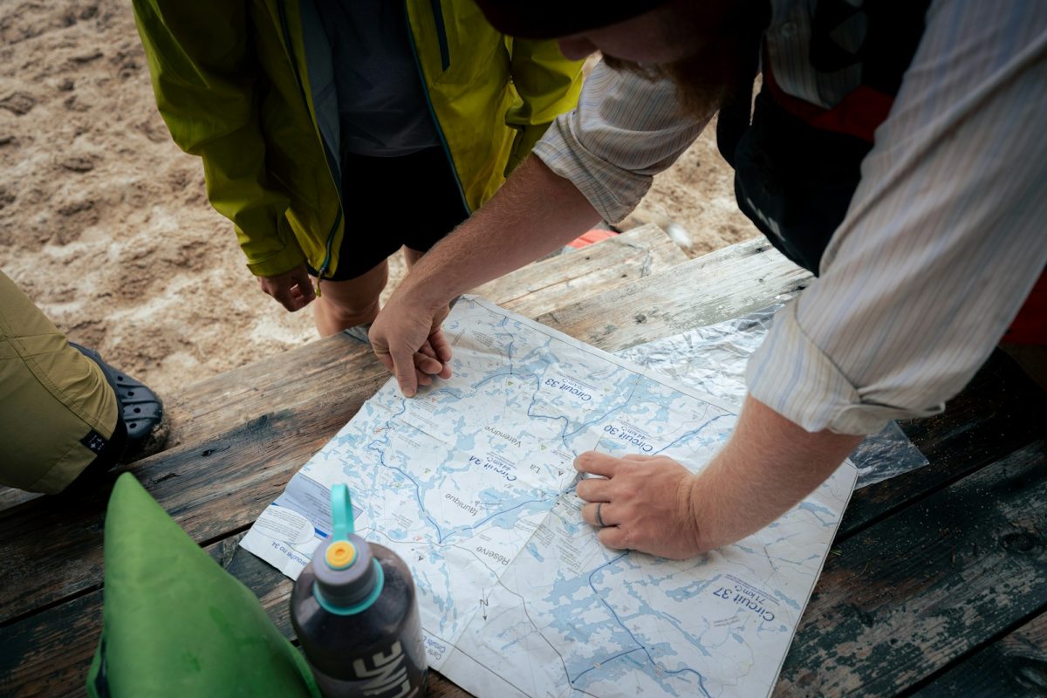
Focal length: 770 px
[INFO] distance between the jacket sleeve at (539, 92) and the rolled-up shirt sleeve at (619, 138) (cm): 25.4
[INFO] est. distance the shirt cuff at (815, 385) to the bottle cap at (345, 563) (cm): 31.2
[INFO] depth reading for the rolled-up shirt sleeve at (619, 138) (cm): 69.2
